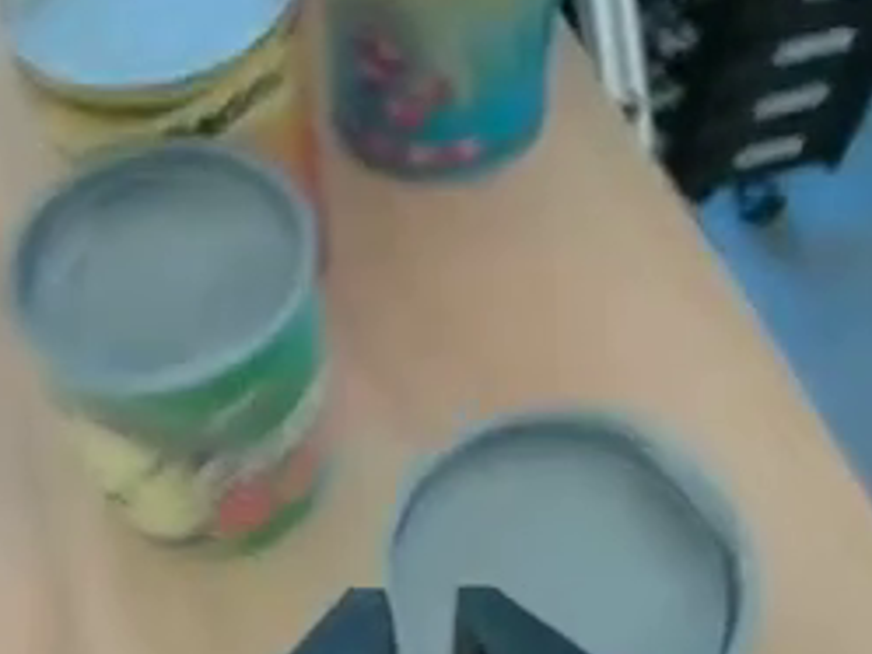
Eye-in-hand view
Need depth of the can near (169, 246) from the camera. 23.9 centimetres or so.
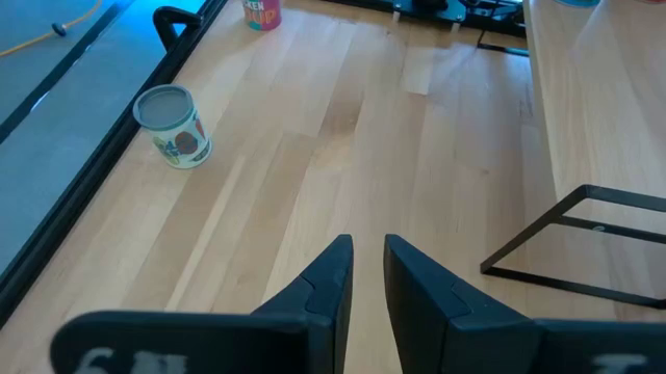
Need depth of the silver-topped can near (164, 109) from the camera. 38.3 centimetres or so.
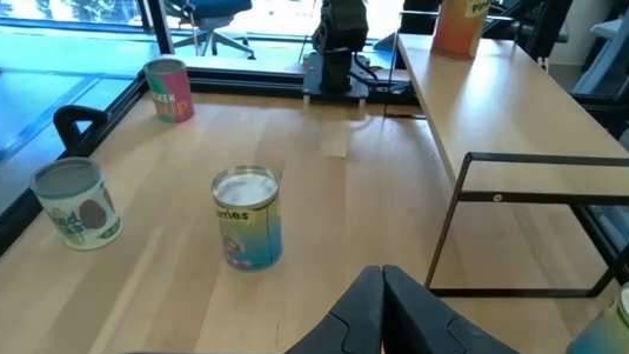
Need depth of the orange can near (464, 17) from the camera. 51.9 centimetres or so.
